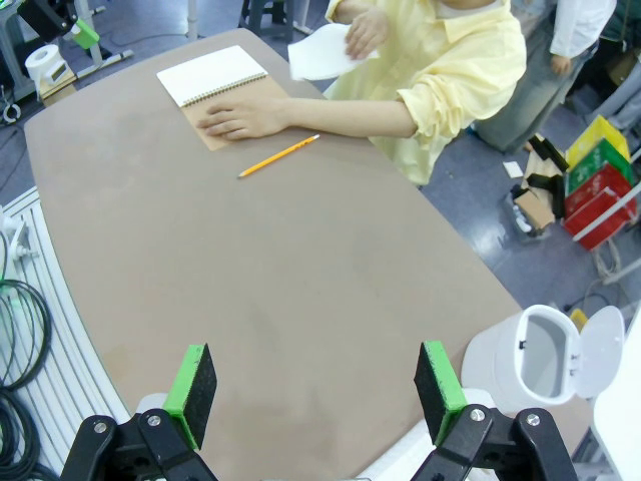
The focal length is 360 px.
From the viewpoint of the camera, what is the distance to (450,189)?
1.901 metres

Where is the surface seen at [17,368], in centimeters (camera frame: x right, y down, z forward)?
(-57.9, 22.6, 49.2)

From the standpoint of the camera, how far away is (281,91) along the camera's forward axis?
708mm

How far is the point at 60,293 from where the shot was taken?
57.4 centimetres

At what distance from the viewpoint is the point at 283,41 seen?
7.126ft

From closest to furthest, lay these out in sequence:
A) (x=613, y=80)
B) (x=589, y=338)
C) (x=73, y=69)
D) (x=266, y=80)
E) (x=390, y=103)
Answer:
(x=589, y=338), (x=390, y=103), (x=266, y=80), (x=73, y=69), (x=613, y=80)

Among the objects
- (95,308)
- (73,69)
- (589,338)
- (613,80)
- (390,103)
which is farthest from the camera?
(613,80)

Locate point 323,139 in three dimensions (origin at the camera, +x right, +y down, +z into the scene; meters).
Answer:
(0.003, -0.206, 0.664)

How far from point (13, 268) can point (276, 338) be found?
590 millimetres

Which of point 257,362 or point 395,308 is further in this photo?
point 395,308

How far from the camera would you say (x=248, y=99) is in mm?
626

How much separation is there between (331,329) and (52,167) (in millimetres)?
581

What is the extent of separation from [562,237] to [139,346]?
2.297 meters

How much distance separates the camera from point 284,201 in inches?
23.17

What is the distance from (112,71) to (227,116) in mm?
1959

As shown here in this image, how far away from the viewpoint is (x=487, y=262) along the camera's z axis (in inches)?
68.49

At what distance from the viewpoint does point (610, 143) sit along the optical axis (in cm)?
173.4

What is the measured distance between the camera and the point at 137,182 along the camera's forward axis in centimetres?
55.6

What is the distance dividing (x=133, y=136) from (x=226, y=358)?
0.443 metres

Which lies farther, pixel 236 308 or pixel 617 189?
pixel 617 189

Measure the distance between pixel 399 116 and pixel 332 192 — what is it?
0.189 m

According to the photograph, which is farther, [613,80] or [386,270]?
[613,80]

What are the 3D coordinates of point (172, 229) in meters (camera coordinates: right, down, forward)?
(-0.229, -0.030, 0.531)
